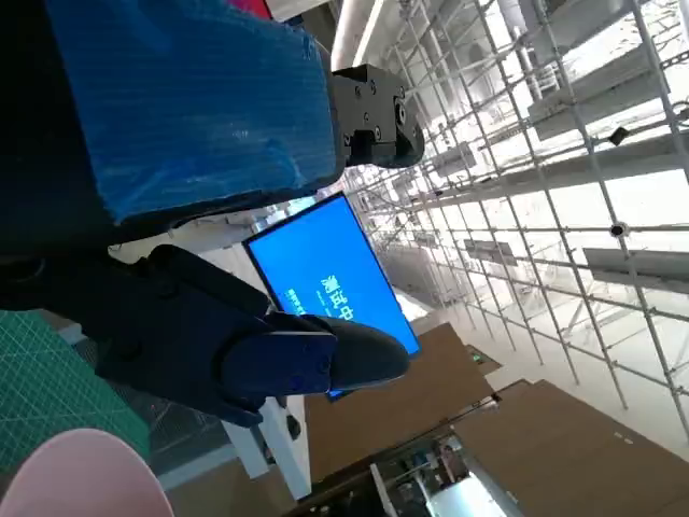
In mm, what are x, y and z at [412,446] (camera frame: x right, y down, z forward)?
(601, 1597, 3624)

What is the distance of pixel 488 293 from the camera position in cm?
513.1

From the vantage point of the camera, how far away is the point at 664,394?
2.93m

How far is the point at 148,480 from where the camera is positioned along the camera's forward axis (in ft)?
1.06

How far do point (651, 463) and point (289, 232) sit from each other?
7.371ft

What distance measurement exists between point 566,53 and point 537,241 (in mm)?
1775

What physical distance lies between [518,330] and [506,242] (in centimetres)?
103.8

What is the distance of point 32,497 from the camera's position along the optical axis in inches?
10.53

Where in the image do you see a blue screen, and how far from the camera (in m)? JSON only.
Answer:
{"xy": [324, 280], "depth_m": 1.302}

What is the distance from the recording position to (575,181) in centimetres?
292.7

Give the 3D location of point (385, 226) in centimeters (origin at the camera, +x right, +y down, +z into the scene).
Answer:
(59.9, -48.1, 593.1)

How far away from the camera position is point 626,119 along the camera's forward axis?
8.188 ft

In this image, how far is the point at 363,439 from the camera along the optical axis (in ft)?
12.19

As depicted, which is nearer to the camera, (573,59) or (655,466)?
(655,466)

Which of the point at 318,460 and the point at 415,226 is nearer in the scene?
the point at 318,460

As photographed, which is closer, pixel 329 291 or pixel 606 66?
pixel 329 291

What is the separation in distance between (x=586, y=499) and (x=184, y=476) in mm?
1957

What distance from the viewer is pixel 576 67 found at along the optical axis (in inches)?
105.88
